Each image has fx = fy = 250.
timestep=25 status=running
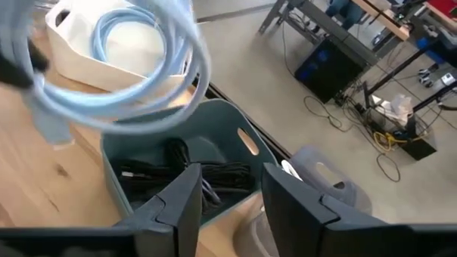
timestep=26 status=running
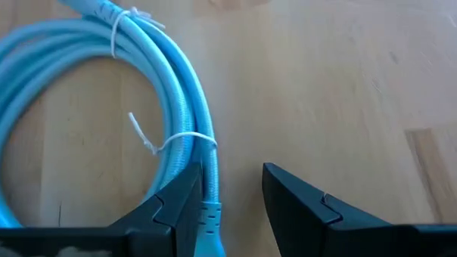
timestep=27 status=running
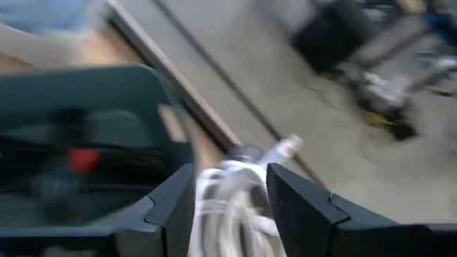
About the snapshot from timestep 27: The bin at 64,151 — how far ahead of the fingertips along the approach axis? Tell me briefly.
12.5 centimetres ahead.
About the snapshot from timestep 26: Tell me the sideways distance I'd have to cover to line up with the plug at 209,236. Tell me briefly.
1.2 centimetres to the left.
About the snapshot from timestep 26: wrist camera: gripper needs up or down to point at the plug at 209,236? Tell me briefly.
Needs to go down.
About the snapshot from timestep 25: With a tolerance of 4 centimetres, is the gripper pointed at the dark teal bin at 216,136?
no
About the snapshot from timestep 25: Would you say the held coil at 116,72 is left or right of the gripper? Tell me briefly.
It's left for the held coil at 116,72.
